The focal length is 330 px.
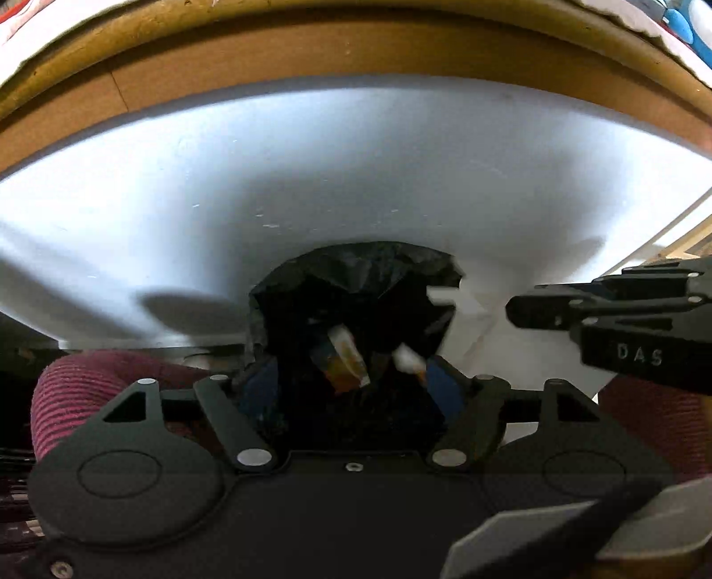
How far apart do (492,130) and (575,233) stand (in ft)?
0.777

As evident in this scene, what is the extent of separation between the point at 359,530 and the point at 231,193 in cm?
23.7

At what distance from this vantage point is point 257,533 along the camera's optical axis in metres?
0.040

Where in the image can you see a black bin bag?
[356,276]

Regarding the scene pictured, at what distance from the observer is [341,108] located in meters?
0.178

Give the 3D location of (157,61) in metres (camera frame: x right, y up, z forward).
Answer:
(-0.090, 0.101, 0.107)

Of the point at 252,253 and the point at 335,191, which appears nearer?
the point at 335,191

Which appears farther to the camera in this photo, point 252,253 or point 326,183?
point 252,253

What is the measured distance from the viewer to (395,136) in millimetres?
203

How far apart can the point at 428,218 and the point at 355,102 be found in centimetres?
14.6

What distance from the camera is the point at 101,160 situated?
0.554ft

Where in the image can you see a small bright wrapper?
[341, 361]

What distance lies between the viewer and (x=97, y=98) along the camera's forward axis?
0.112 metres

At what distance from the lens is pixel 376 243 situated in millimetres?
312

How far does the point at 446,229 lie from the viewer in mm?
315

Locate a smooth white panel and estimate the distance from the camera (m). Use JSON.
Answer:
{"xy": [312, 178], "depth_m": 0.232}

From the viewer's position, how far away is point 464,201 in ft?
0.908

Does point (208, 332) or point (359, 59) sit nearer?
point (359, 59)

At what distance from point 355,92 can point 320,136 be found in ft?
0.130

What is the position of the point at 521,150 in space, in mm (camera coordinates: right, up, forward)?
(130, 101, 220)
